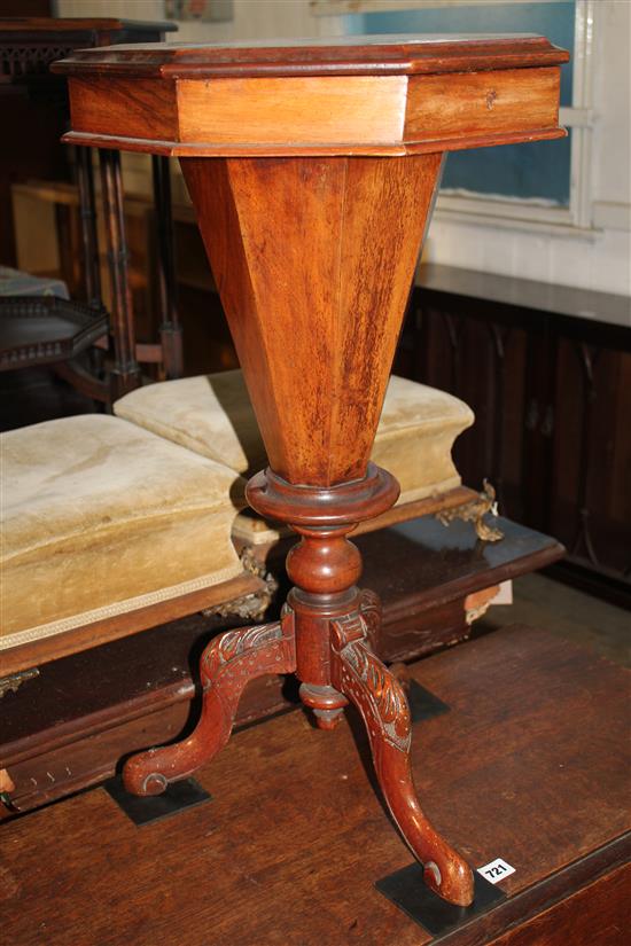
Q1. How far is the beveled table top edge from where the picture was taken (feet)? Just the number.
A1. 4.6

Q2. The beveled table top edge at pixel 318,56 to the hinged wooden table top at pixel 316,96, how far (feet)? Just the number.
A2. 0.1

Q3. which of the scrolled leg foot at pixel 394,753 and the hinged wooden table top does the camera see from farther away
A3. scrolled leg foot

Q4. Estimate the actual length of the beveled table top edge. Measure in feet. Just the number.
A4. 1.4

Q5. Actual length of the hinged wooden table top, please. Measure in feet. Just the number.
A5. 1.3

